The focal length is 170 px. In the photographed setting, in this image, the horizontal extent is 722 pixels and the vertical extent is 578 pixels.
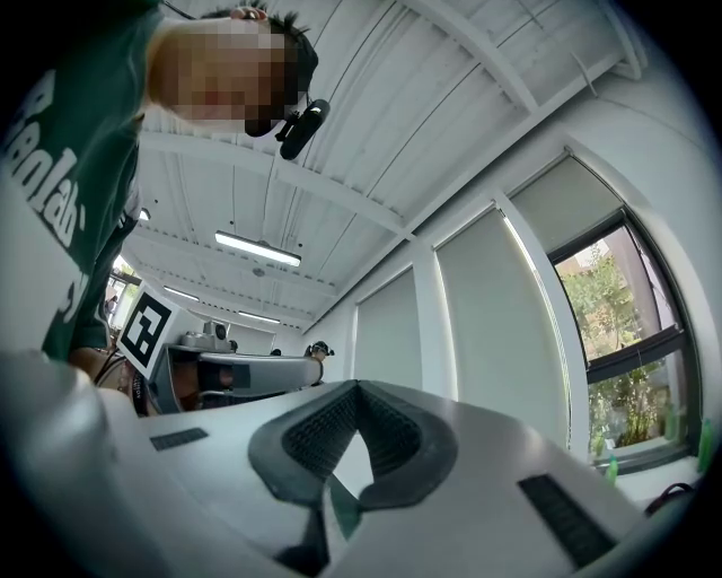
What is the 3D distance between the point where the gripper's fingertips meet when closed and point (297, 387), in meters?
0.060

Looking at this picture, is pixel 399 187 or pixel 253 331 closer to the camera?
pixel 399 187

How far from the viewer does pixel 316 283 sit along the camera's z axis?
2.926 meters

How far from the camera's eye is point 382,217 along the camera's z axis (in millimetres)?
1593

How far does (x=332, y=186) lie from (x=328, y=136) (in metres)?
0.441

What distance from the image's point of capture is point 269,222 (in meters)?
1.850

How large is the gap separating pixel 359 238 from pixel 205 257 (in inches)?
99.07

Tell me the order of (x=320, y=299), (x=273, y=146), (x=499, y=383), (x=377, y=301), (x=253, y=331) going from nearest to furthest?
(x=499, y=383)
(x=273, y=146)
(x=377, y=301)
(x=320, y=299)
(x=253, y=331)

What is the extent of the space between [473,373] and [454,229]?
1252mm

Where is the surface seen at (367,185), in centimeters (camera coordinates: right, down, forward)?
(5.0, -102.4, 146.3)

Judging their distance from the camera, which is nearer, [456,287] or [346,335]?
[456,287]

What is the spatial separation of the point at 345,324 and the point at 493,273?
2.246 m

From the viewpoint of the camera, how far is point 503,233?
103.8 cm

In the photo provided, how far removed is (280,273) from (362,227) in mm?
1634

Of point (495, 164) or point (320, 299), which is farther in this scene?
point (320, 299)

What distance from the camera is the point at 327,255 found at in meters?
2.363

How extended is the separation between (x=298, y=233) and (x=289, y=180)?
2.593 ft

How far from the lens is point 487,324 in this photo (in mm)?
1031

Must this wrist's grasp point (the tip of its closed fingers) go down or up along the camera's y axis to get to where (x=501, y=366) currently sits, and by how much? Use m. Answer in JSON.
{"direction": "down", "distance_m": 0.413}

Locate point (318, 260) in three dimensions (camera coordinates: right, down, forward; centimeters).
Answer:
(-64.3, -49.1, 246.3)

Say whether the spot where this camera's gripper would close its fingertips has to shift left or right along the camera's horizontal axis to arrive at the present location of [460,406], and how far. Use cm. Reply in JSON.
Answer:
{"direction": "right", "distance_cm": 5.8}

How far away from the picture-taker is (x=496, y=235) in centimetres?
108.9

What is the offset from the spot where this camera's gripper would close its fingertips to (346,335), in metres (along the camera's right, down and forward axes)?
(-0.234, 0.630, 2.565)

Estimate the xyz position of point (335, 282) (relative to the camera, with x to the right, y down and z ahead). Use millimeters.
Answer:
(-467, -184, 2987)

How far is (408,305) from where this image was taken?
6.006 ft

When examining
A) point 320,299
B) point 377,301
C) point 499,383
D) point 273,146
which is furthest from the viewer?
point 320,299

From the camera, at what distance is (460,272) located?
53.11 inches
